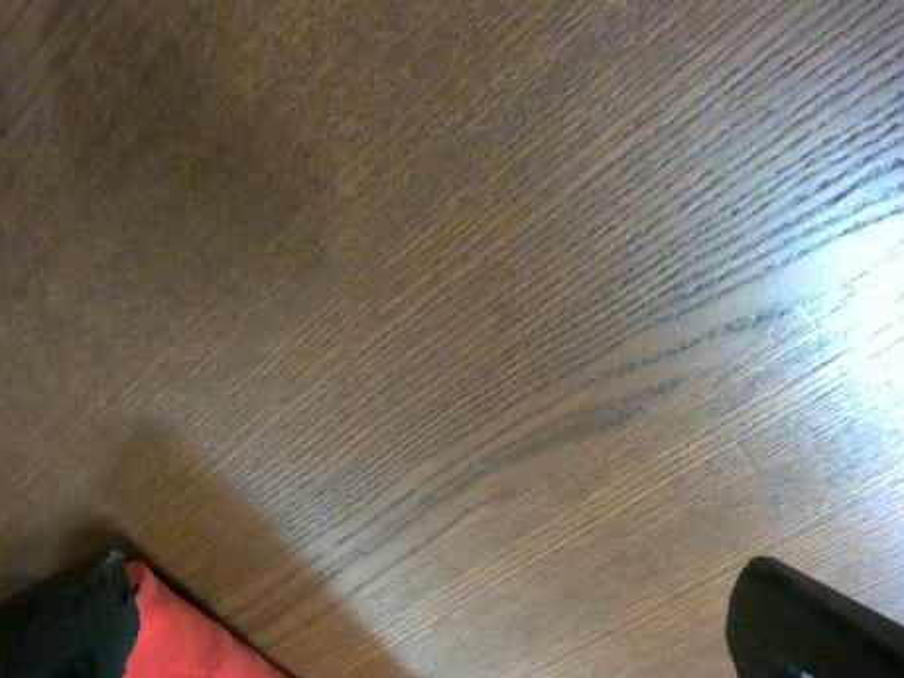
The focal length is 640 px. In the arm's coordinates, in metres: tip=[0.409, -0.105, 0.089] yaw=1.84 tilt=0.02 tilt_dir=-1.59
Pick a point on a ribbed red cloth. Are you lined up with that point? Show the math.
Ribbed red cloth: at (193, 671)
Where the gripper would land: (441, 336)
Gap right in the image ≈ -0.088 m
Gap up in the image ≈ -0.128 m
Image right, in the arm's axes = (cos(yaw), sin(yaw)) = (cos(1.84), sin(1.84)) = (-0.266, 0.964)
Image up, in the arm's axes = (-sin(yaw), cos(yaw)) = (-0.964, -0.266)
Move = gap right × image right + gap up × image up = -0.088 × (-0.266, 0.964) + (-0.128) × (-0.964, -0.266) = (0.147, -0.051) m
Target = tip + move = (0.409, -0.105) + (0.147, -0.051) = (0.556, -0.156) m
Distance to move = √(0.147² + (-0.051)²) = 0.156 m
Lined up (within 0.02 m)? 0.156 ≥ 0.02, so no
